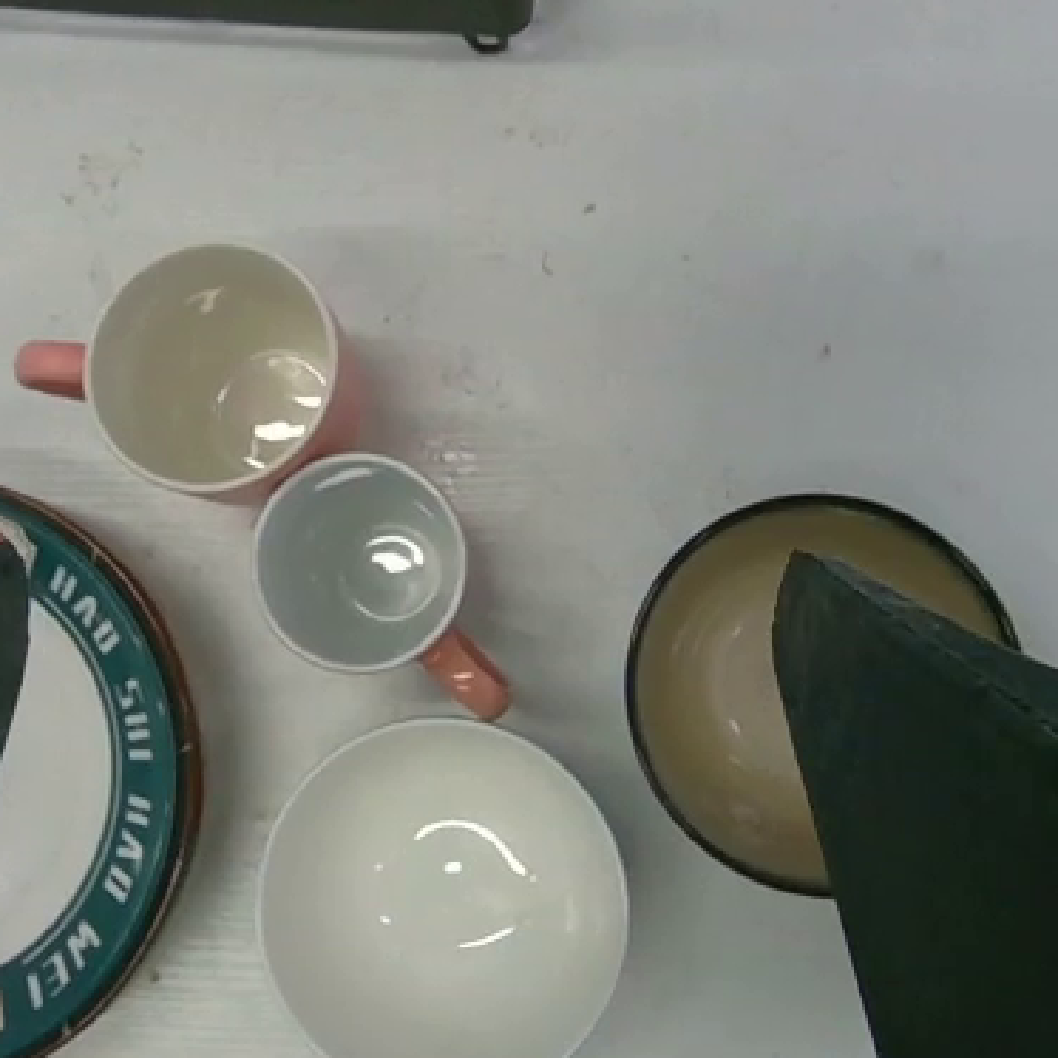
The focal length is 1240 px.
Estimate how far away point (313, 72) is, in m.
0.515
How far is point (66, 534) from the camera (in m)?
0.432
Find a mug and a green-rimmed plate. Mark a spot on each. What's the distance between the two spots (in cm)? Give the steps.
Mug: at (205, 372), depth ≈ 44.0 cm
Green-rimmed plate: at (97, 778), depth ≈ 43.1 cm
Gap in the image plane ≈ 14.7 cm
Depth gap = 44.0 − 43.1 = 0.9 cm
Distance = √(gap in the image plane² + depth gap²) = √(14.7² + 0.9²) = 14.7 cm
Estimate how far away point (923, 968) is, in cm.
10.3
